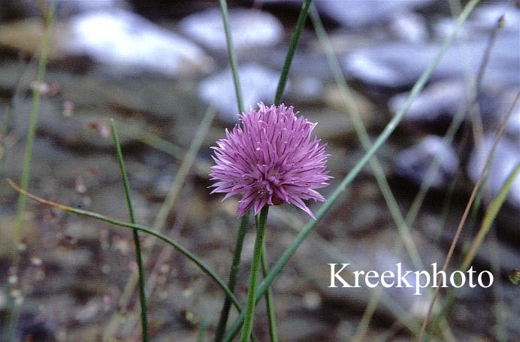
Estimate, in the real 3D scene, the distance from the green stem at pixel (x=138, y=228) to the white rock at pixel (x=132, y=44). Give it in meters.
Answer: about 0.316 meters
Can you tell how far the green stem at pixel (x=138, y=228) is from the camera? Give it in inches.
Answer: about 9.5 inches
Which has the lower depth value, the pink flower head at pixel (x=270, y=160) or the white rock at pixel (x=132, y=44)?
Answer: the pink flower head
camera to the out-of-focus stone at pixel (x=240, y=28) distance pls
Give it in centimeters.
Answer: about 60.8 centimeters
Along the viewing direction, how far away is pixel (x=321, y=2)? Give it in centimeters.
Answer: about 66.0 centimeters
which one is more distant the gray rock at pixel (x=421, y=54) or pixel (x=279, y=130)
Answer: the gray rock at pixel (x=421, y=54)
